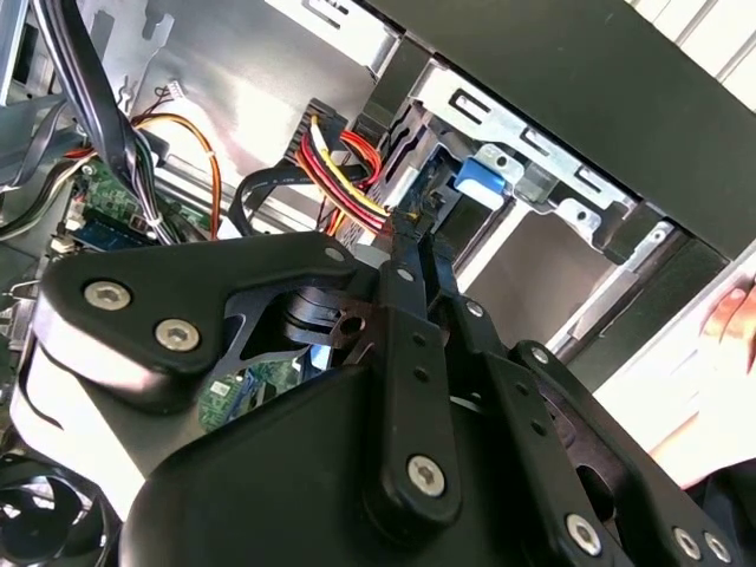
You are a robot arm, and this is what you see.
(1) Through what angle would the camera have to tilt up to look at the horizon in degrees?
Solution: 62°
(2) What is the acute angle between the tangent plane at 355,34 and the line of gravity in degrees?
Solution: 84°
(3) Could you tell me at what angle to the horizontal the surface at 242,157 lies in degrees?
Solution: 0°
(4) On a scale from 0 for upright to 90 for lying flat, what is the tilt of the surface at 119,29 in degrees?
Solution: 88°
